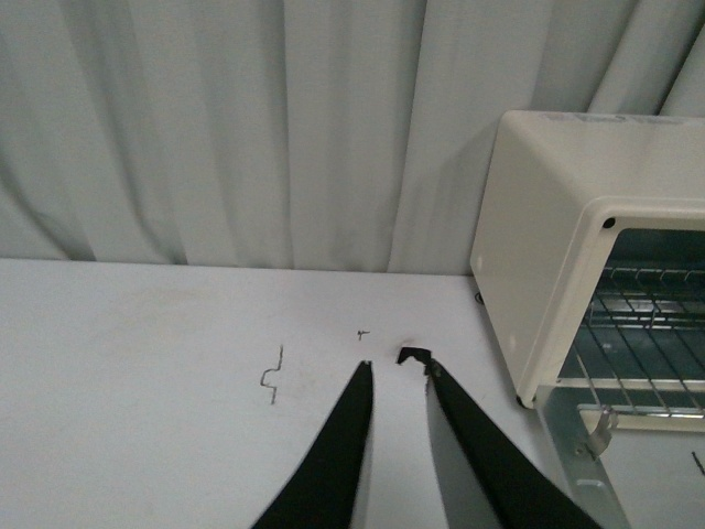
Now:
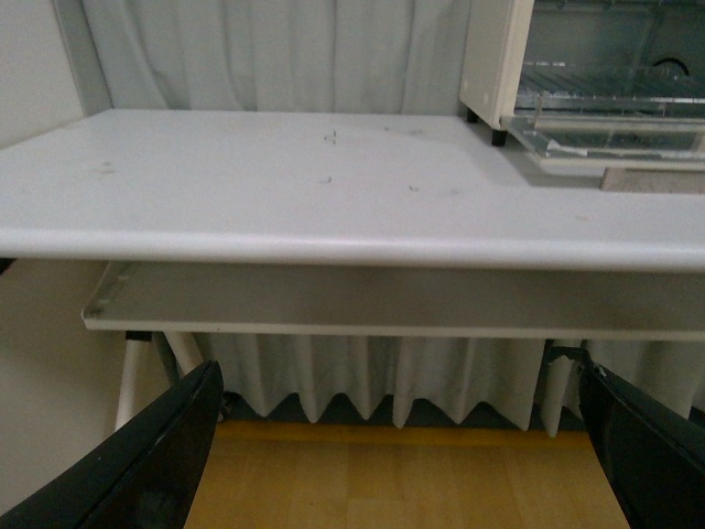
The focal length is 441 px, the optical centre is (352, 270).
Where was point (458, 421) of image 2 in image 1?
hidden
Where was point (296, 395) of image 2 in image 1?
hidden
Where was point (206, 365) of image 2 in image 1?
on the gripper
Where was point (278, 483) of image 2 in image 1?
hidden
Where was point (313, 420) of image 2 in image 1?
hidden
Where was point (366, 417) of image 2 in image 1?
hidden
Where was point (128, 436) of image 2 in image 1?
on the gripper
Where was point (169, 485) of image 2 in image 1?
on the gripper
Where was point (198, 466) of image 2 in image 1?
on the gripper
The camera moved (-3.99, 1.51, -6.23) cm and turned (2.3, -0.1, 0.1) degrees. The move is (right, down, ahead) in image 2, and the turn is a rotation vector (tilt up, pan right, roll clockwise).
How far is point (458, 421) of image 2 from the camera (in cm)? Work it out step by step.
Same point in image 1: hidden, so can't triangulate
Depth: about 93.7 cm
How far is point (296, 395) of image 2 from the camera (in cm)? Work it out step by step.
Same point in image 1: hidden, so can't triangulate
Depth: about 98.6 cm
